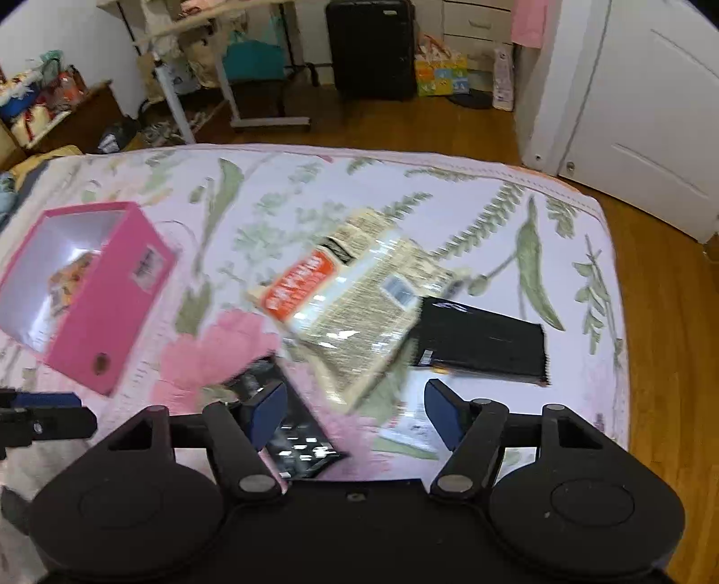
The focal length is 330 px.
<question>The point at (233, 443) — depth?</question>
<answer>About 72 millimeters.</answer>
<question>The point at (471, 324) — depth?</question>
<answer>About 267 millimeters.</answer>
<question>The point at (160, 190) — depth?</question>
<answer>About 478 millimeters.</answer>
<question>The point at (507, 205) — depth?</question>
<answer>About 371 millimeters.</answer>
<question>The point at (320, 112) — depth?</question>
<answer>About 1329 millimeters.</answer>
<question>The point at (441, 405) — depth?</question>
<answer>About 117 millimeters.</answer>
